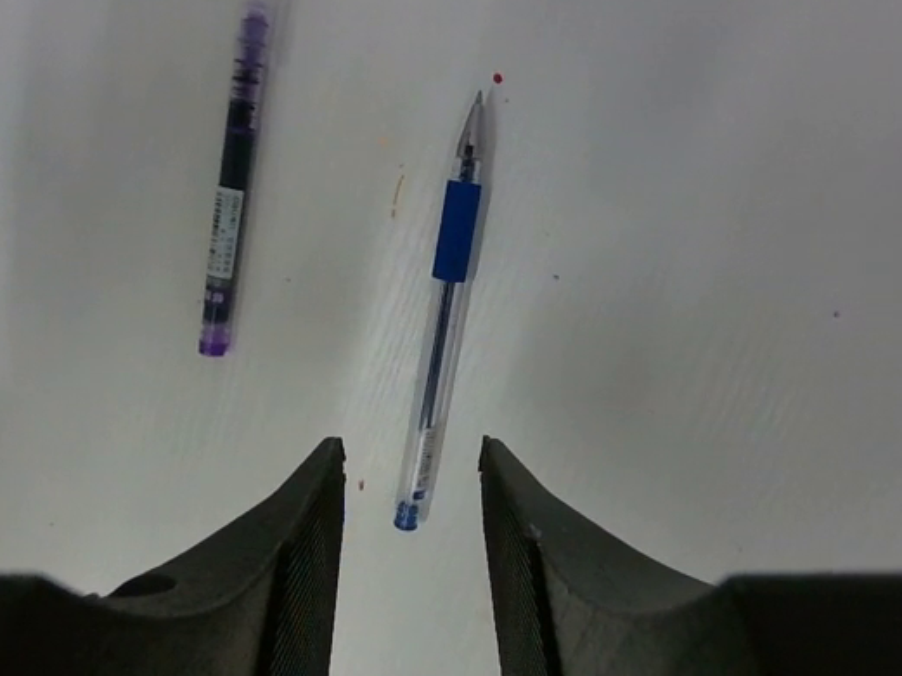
Which side of the blue pen at <463, 189>, right or left in the camera view, faces away from the purple-ended pen at <232, 195>?
right
Sweeping the purple-ended pen at <232, 195> farther from the blue pen at <463, 189>: fingers go on which side of the purple-ended pen at <232, 195>, left or right, in the camera view?
right
